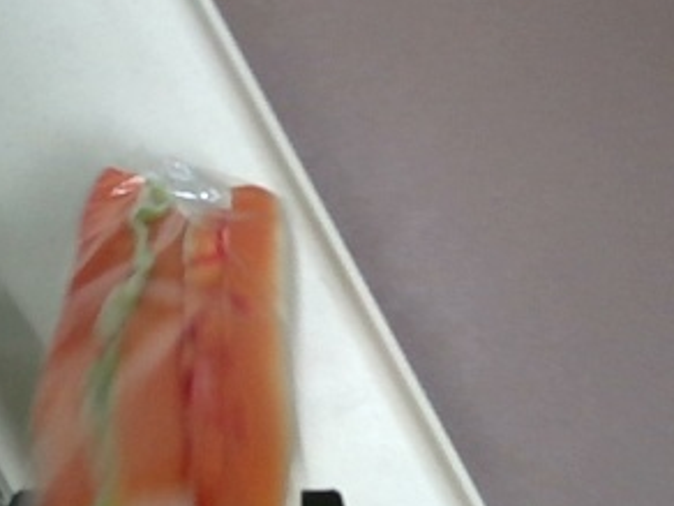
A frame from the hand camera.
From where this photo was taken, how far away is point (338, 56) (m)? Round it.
0.28 m
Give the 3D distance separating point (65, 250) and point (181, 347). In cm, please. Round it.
11 cm
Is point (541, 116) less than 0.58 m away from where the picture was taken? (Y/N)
Y
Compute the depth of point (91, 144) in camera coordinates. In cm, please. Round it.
26 cm
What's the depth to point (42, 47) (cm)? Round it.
26 cm
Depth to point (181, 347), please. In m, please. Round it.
0.17 m
